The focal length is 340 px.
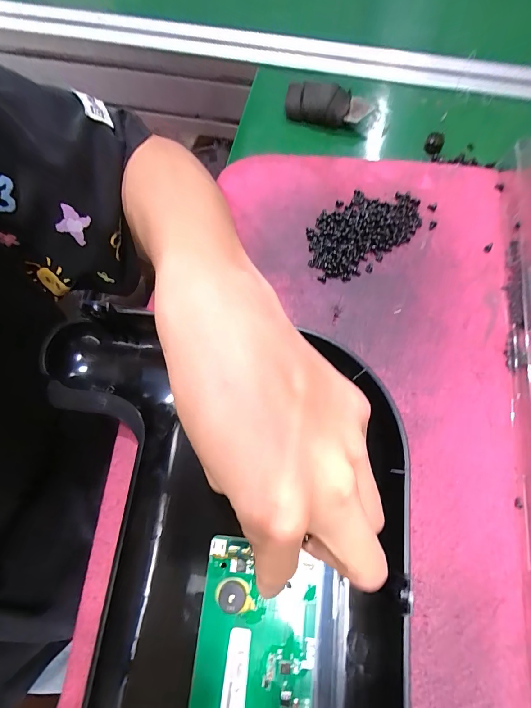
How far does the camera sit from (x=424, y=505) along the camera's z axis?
0.194 m

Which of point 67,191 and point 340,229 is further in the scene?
point 340,229

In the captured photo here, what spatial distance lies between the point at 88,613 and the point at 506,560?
23.5 centimetres

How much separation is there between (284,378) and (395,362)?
5.05 inches

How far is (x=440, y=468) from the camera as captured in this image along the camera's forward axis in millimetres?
201

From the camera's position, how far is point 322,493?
11.6 cm

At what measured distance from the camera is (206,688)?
157 millimetres

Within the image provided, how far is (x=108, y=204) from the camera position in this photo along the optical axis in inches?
9.62

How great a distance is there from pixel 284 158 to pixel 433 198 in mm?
120

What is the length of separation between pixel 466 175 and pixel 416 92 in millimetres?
111

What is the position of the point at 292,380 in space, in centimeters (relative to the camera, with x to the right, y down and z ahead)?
(1.0, 1.1, 13.1)

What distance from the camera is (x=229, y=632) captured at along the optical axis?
0.540 ft

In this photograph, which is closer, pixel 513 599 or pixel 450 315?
pixel 513 599

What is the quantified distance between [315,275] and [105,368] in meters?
0.155

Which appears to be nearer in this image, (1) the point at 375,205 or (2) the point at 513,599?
(2) the point at 513,599

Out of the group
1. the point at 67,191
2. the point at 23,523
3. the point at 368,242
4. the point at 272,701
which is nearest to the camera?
the point at 272,701

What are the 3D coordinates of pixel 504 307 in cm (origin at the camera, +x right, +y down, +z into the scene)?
(16.7, -3.0, 24.2)

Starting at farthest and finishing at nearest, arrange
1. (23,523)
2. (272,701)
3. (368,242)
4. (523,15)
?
(523,15)
(23,523)
(368,242)
(272,701)

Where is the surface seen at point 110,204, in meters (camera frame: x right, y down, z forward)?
(-0.103, -0.097, 0.245)

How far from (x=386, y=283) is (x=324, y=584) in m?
0.198

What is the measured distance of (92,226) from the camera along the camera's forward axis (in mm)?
242

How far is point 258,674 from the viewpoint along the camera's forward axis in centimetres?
15.7

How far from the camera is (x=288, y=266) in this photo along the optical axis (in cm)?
26.1
